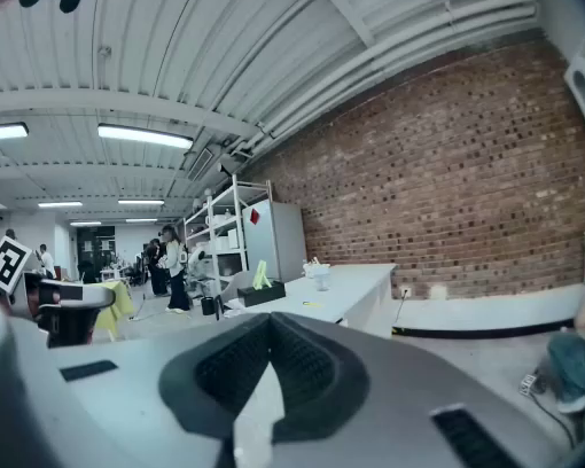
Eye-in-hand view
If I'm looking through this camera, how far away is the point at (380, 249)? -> 1.66 metres.
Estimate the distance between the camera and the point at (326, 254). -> 2.08 metres.
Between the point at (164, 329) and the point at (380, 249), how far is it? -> 3.07 metres.
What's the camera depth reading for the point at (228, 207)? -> 3.05 metres.
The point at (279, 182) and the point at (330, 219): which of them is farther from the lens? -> The point at (279, 182).
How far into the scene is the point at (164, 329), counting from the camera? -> 2.02 metres.
